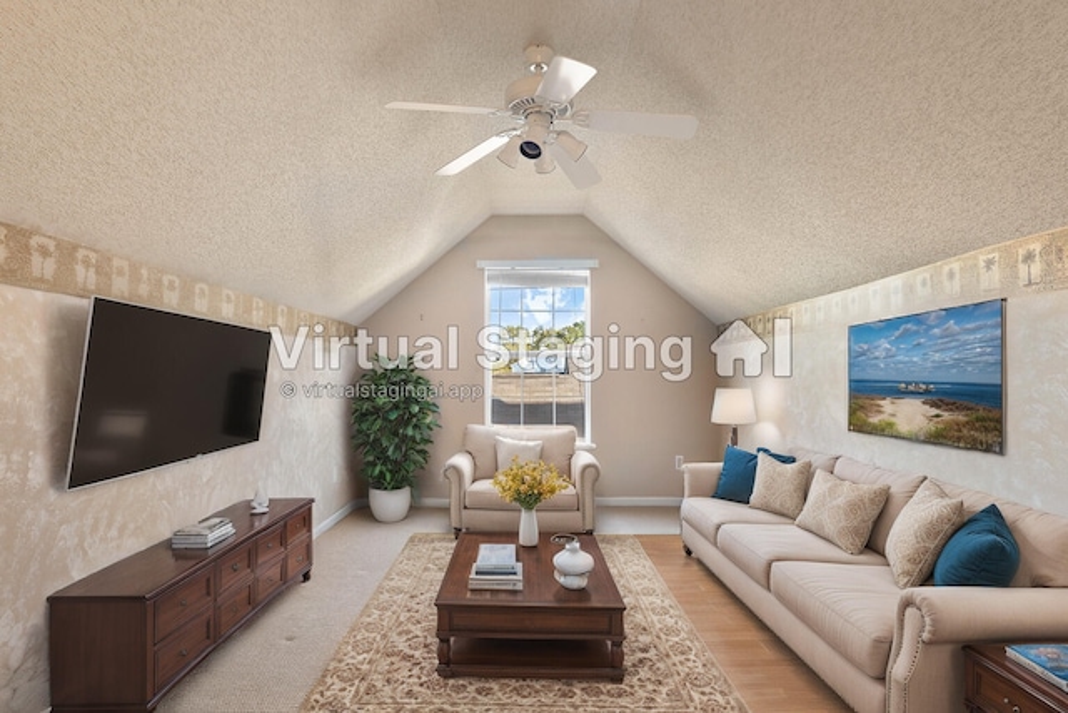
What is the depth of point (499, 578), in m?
2.604
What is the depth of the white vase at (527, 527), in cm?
321.9
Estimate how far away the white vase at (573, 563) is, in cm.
259.2
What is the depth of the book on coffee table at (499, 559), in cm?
274.7
